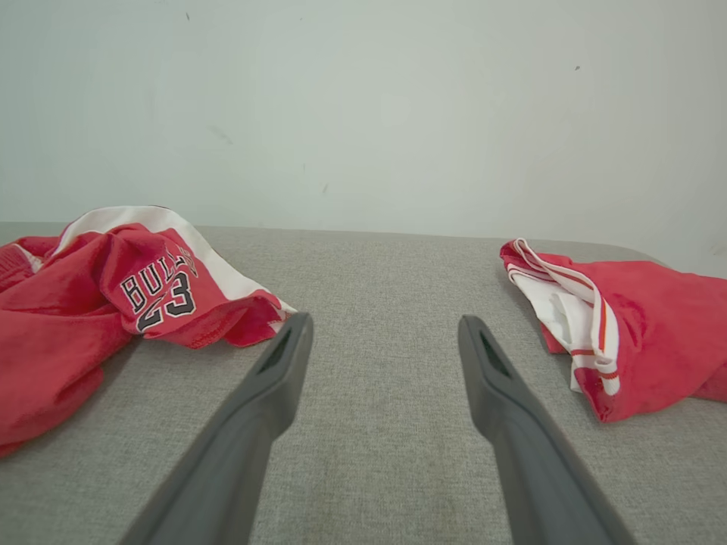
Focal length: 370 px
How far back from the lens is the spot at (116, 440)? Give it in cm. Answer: 19.6 cm.
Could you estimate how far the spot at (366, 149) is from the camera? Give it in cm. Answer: 60.7 cm.
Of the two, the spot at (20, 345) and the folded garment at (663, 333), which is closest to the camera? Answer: The spot at (20, 345).
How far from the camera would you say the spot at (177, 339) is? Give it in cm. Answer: 21.6 cm.
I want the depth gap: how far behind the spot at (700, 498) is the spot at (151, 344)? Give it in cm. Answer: 8.1 cm.
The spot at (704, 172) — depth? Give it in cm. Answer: 56.8 cm.
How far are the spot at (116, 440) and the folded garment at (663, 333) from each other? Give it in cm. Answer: 32.1 cm.
